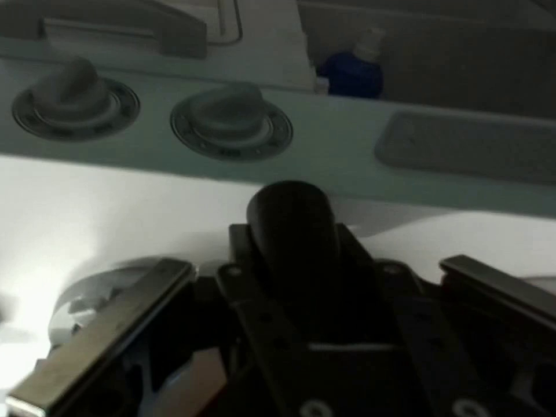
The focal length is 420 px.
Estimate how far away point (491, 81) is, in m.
0.389
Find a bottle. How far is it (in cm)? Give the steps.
Position in the image: (353, 71)
Opposite edges: (326, 60), (378, 63)
Span in pixels = sqrt((378 - 326)^2 + (63 - 60)^2) = 52 px
Actual span: about 4.5 cm
Distance from the camera = focal length * actual span / span in pixels = 420 * 4.5 / 52 = 36.3 cm
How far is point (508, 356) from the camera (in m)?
0.103
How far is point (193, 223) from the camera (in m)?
0.191
